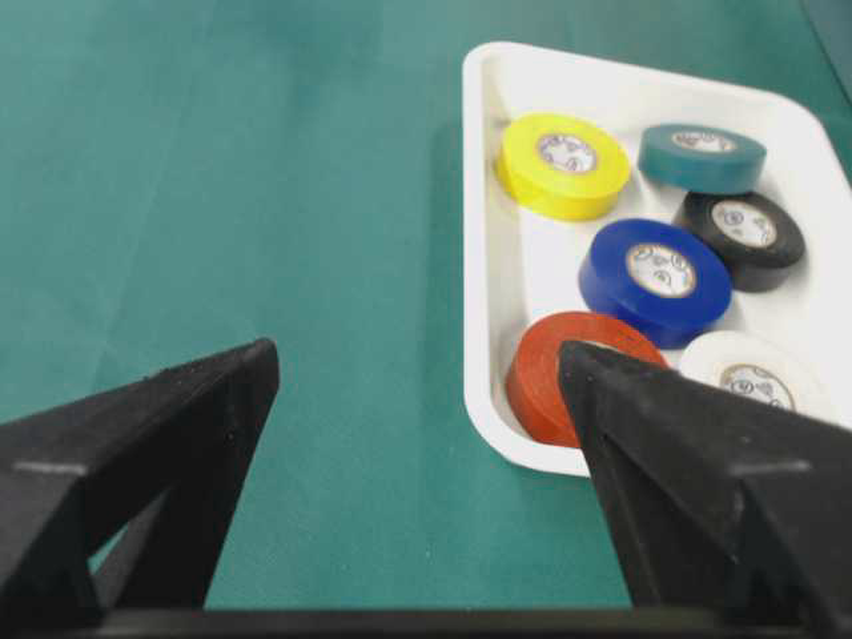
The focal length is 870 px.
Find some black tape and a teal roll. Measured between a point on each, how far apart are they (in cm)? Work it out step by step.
Black tape: pixel (759, 266), depth: about 45.5 cm
Teal roll: pixel (696, 159), depth: about 47.0 cm
Offset in the image plane: about 6.6 cm
Depth offset = 47.0 - 45.5 = 1.5 cm
Total distance = sqrt(offset in the image plane^2 + depth offset^2) = sqrt(6.6^2 + 1.5^2) = 6.8 cm
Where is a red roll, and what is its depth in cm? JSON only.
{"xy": [534, 393], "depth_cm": 37.1}
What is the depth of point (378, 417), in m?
0.376
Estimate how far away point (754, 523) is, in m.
0.083
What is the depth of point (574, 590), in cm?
34.0
